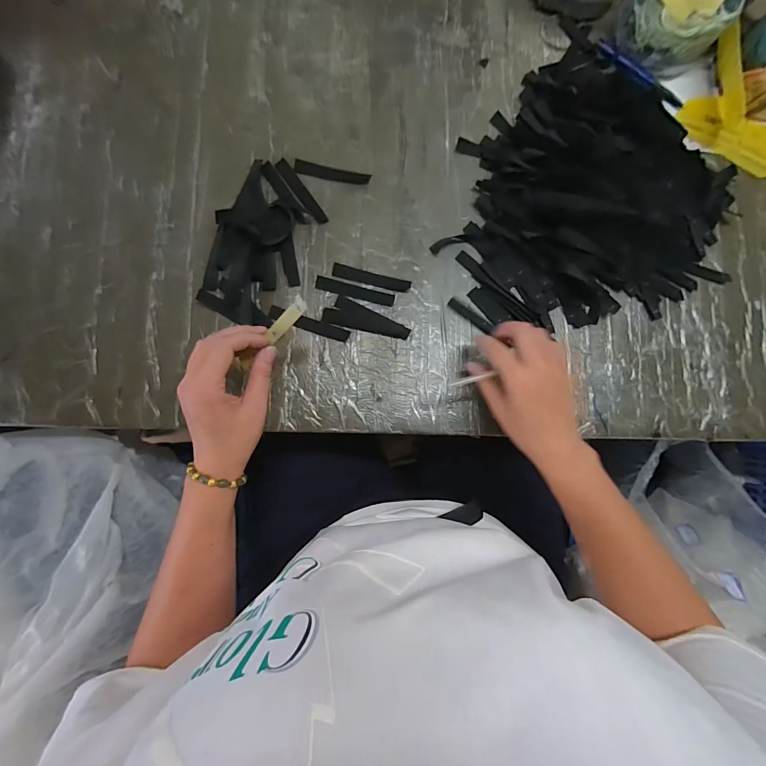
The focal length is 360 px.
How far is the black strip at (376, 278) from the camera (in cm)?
42.1
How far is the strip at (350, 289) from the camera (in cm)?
41.7
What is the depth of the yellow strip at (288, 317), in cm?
32.9
